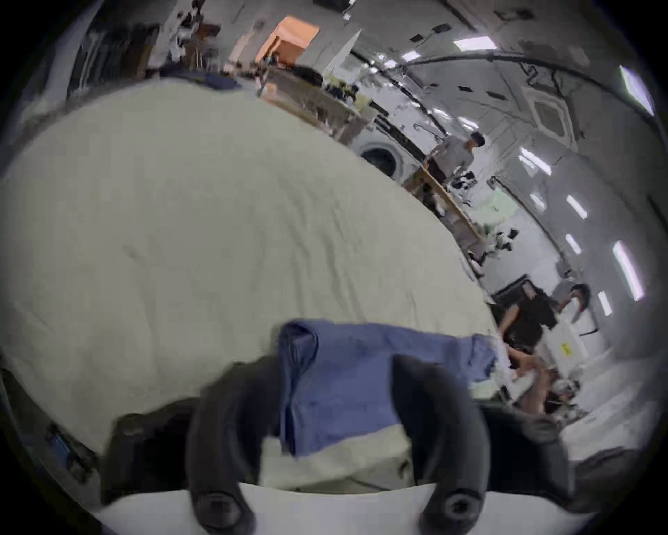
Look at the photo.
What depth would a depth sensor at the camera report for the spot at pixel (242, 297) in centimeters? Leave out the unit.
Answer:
17.9
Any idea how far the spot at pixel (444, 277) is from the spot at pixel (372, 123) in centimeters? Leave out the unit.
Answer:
126.0
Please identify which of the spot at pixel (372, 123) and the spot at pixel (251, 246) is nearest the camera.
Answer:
spot at pixel (251, 246)
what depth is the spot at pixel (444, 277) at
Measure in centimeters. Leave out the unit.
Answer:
61.7
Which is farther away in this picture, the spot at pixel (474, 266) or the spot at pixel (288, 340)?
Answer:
spot at pixel (474, 266)
